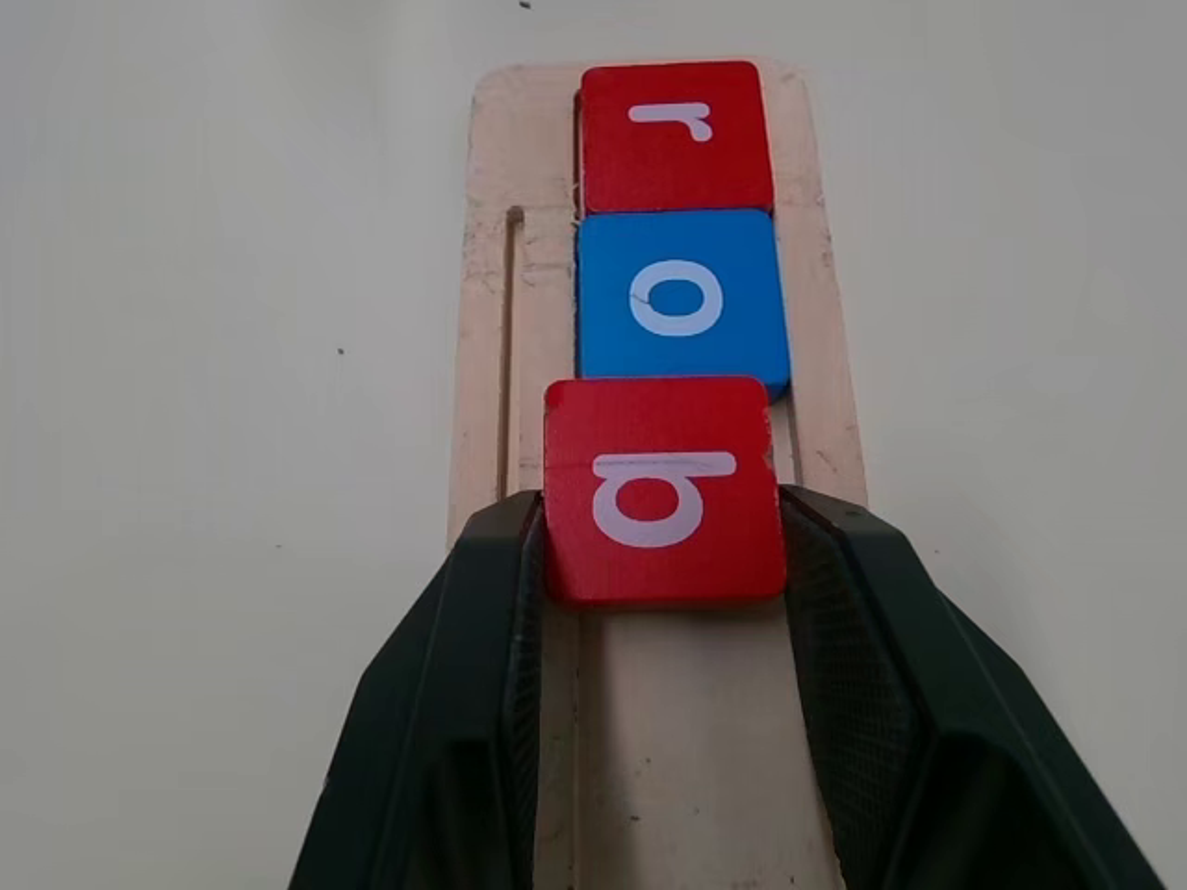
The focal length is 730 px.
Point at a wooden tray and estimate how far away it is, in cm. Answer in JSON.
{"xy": [677, 783], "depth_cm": 9.3}
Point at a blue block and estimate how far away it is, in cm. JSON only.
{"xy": [701, 314], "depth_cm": 11.1}
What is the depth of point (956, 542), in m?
0.11
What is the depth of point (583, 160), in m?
0.12
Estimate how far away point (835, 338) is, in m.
0.12
